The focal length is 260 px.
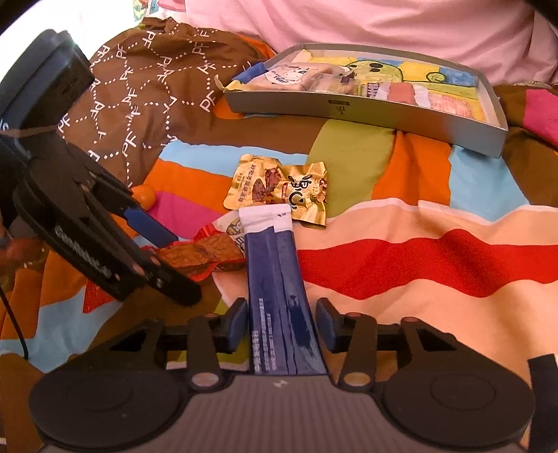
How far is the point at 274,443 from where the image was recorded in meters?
0.037

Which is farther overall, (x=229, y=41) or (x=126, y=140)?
(x=229, y=41)

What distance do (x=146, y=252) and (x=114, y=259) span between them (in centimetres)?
3.0

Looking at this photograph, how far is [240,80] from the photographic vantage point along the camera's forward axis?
0.326 metres

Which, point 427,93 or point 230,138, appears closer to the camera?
point 427,93

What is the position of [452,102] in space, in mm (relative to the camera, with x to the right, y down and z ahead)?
(199, -161, 219)

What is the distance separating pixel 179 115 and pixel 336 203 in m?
0.268

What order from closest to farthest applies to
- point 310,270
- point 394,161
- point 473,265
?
point 473,265 < point 310,270 < point 394,161

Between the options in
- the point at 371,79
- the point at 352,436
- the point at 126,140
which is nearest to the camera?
the point at 352,436

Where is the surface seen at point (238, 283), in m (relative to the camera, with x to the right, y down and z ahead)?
(-0.031, 0.030, 0.182)

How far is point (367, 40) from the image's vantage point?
354mm

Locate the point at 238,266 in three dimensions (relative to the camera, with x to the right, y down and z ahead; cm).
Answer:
(-3.2, 1.9, 19.1)

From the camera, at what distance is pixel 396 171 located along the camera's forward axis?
0.695 ft

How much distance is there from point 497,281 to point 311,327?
0.386ft

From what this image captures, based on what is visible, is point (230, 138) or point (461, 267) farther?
point (230, 138)

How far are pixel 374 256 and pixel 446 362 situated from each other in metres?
0.131

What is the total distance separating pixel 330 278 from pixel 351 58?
0.437 metres

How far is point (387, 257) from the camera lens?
7.05 inches

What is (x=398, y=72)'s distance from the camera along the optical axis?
13.05 inches

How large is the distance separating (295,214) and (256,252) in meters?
0.072

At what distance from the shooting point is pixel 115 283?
0.101 meters

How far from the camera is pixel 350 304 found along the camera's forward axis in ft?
0.543

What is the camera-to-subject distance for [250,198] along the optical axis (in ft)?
0.807
